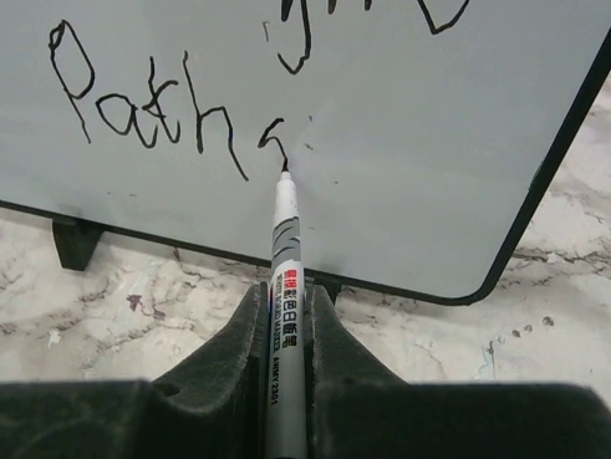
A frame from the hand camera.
How far would I have to move to get from the point at x=263, y=47 to the grey marker at x=286, y=250 in a straight line in millimetres? Reply in plain English.
Roughly 71 millimeters.
What is the true 3D distance from the point at x=146, y=72 to the point at x=243, y=380 in millimetres? Reply in plain English.
They're about 145 millimeters apart.
What is the distance between the point at x=209, y=97 and the point at x=607, y=245, measured point to point in millimetres? Reply in plain English.
Approximately 232 millimeters.
